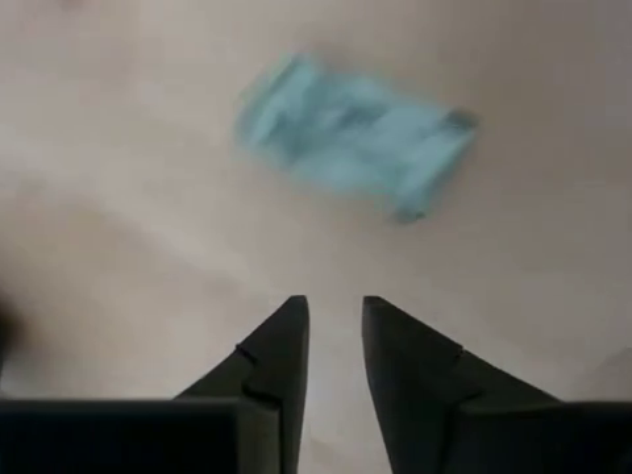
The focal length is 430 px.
the spot at (547,277) camera range = 12.5 cm
the spot at (464,265) camera range = 13.3 cm
the spot at (540,289) camera range = 12.8 cm
the spot at (237,178) camera range = 14.6 cm
the spot at (194,99) camera range = 14.0 cm
the spot at (87,96) camera range = 15.4 cm
the spot at (533,188) camera range = 11.6 cm
